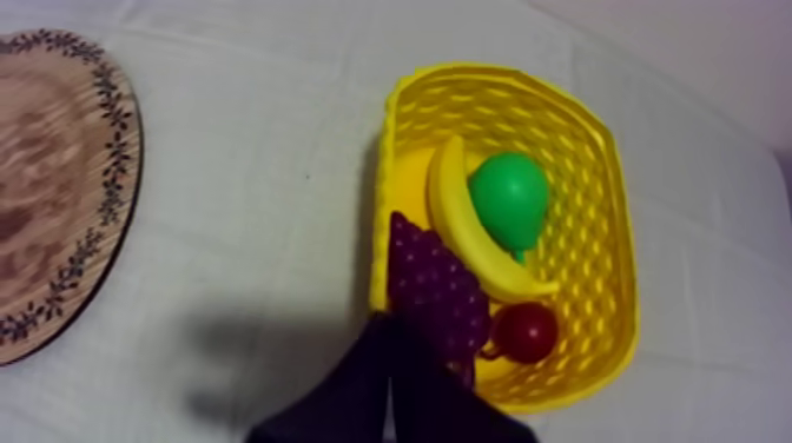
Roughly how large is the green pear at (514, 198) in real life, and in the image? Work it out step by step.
Actual size ≈ 6.3 cm
Opposite edges: (486, 228), (543, 170)
Size in the image = √((543 - 486)² + (228 - 170)²) = 81 px
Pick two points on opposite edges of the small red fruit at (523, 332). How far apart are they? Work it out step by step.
Actual size ≈ 4.3 cm
Opposite edges: (519, 362), (528, 302)
Size in the image = √((528 - 519)² + (362 - 302)²) = 61 px
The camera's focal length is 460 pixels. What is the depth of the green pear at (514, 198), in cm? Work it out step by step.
Depth = focal length · actual size / size in the image = 460 · 6.3 / 81 = 35.8 cm
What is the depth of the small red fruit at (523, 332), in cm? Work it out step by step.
Depth = focal length · actual size / size in the image = 460 · 4.3 / 61 = 32.4 cm
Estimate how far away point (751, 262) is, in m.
0.466
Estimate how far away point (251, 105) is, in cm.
34.5
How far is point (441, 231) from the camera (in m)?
0.332
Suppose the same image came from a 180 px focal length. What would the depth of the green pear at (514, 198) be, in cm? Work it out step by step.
Depth = focal length · actual size / size in the image = 180 · 6.3 / 81 = 14.0 cm
